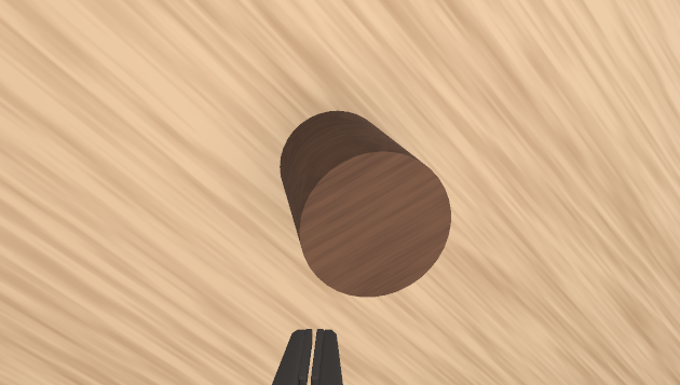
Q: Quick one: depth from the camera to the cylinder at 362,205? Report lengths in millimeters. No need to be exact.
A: 167mm.
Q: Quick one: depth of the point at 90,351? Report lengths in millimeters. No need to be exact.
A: 247mm.
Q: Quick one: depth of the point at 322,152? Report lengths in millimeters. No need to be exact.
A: 180mm.
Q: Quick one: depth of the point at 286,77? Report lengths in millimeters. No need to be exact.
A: 224mm.
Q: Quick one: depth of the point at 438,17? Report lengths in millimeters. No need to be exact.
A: 228mm.
